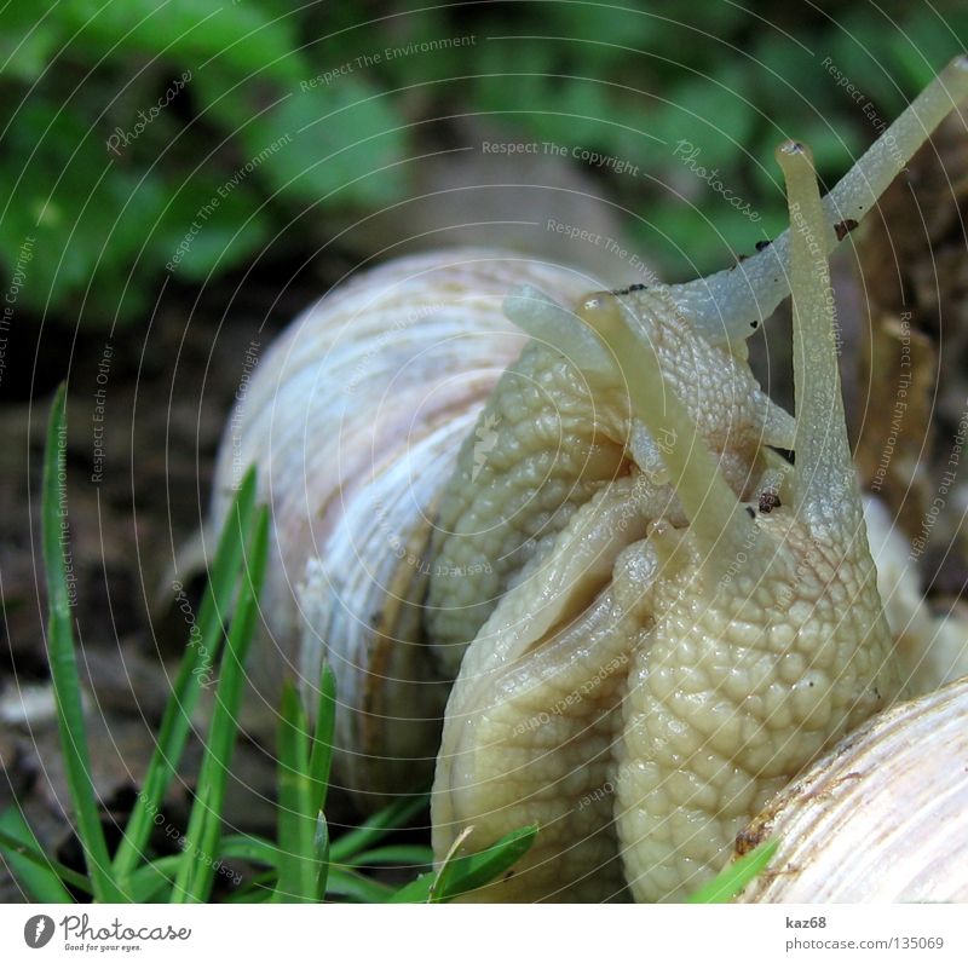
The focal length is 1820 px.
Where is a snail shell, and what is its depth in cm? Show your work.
Pixel: (372, 485)
Edges: (338, 776), (410, 258)
Span in pixels = sqrt((410 - 338)^2 + (776 - 258)^2) = 523 px
Real span ≈ 3.9 cm
Distance = focal length * real span / span in pixels = 1820 * 3.9 / 523 = 13.6 cm
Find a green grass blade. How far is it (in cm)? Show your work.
Pixel: (70, 668)
Edges: (59, 388), (99, 900)
Span in pixels = sqrt((99 - 59)^2 + (900 - 388)^2) = 514 px
Real span ≈ 3.3 cm
Distance = focal length * real span / span in pixels = 1820 * 3.3 / 514 = 11.7 cm
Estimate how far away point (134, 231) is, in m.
0.166
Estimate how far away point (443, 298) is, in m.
0.144
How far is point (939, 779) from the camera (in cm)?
10.5
